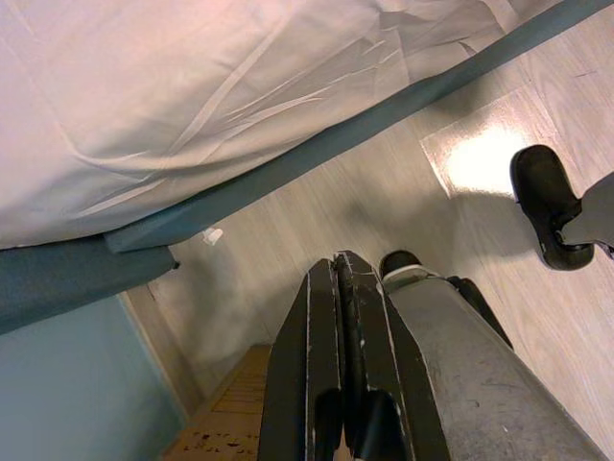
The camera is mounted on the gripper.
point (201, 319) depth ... 72.9 centimeters.
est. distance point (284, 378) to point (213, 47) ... 27.3 centimeters.
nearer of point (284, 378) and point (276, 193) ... Point (284, 378).
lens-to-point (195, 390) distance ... 72.7 centimeters.
